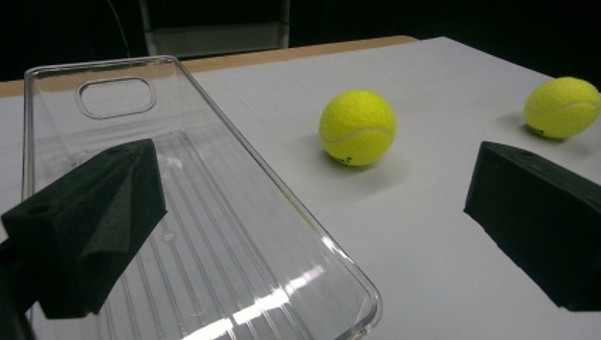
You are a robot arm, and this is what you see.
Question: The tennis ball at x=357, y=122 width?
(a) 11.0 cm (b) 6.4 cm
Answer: b

